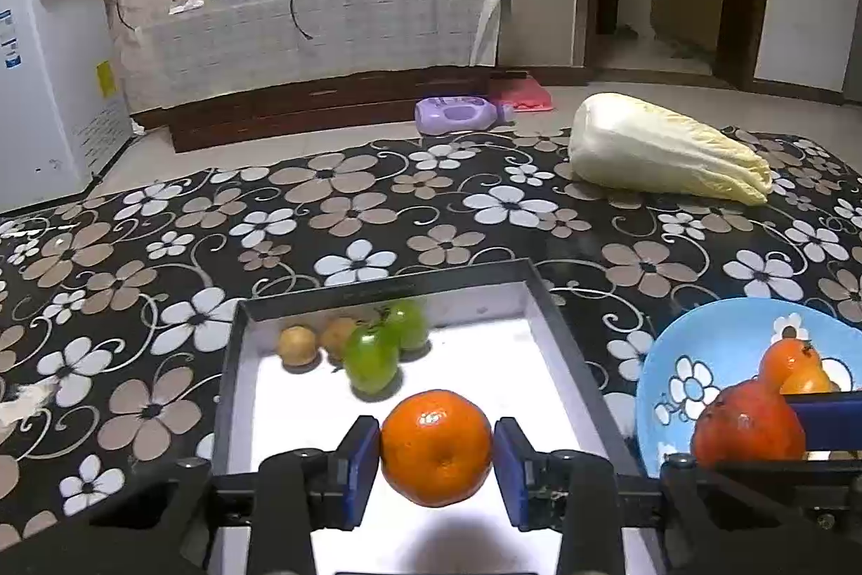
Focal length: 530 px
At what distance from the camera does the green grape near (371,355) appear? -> 26.9 centimetres
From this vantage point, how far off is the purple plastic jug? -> 159.7 centimetres
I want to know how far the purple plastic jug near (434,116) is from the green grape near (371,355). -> 147.2 centimetres
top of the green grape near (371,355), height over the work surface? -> 3.5 centimetres
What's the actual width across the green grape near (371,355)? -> 2.9 centimetres
